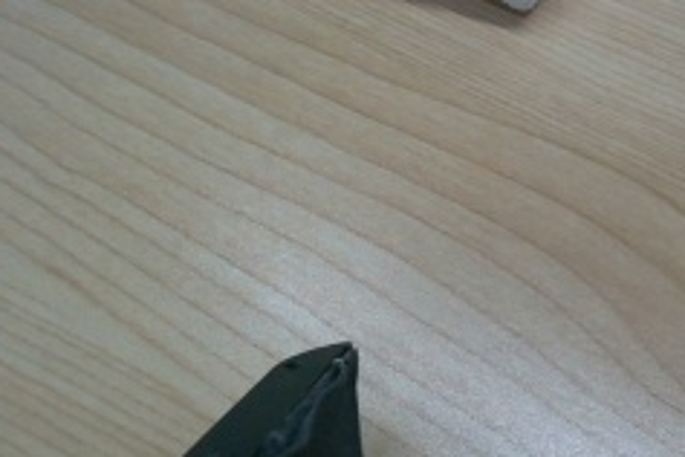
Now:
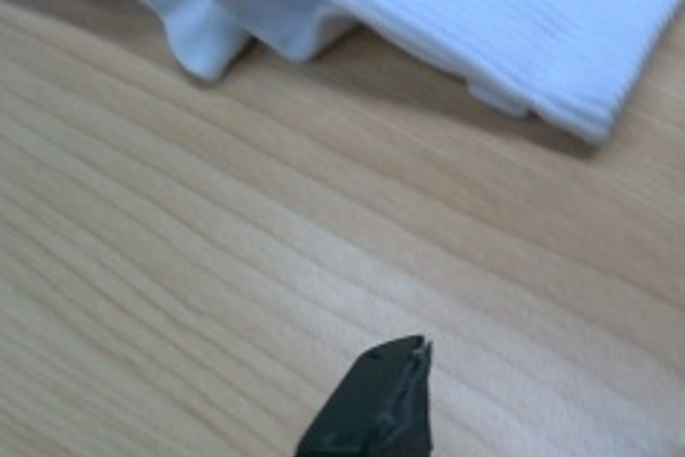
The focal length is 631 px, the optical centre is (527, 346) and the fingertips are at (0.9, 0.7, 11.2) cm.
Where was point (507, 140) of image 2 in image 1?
[429, 10]
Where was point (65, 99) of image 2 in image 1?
out of view
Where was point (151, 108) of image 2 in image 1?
out of view
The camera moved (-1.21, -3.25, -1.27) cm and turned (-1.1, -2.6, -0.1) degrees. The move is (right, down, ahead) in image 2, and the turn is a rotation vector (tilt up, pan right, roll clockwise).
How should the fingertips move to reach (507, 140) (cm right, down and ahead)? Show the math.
Same point in image 1: (429, 10)
Lens distortion: small
Corrected for the turn = (429, 10) rotated by (1.1, 2.6, 0.1) degrees = (458, -4)
Disparity in y = -4 - 140 = -144 px
Pixels from centre = -4 - 346 = -350 px
Depth = (focal length × move down - pixels from centre × move ahead) / disparity = (631 × (-3.25) - (-350) × (-1.27)) / (-144) = (-2050.75 - 444.5) / (-144) = -2495.25 / (-144) = 17.3 cm
Right of the camera = (x - centre x) × depth / focal length = (507 - 527) × 17.3 / 631 = -0.5 cm
Down from the camera = (y - centre y) × depth / focal length = (140 - 346) × 17.3 / 631 = -5.6 cm
From the fingertips = (right, down, depth) - fingertips = (-0.5, -5.6, 17.3) - (0.9, 0.7, 11.2) = (-1.4, -6.3, 6.1) cm
Between the fingers? no
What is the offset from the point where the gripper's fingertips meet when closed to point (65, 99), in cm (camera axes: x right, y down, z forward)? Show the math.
Same point in image 1: out of view, so can't triangulate
Estimated depth ≈ 18.6 cm
Right of the camera ≈ -13.8 cm
Down from the camera ≈ -7.4 cm
From the fingertips = (right, down, depth) - fingertips = (-13.8, -7.4, 18.6) - (0.9, 0.7, 11.2) = (-14.7, -8.1, 7.4) cm
Between the fingers? no
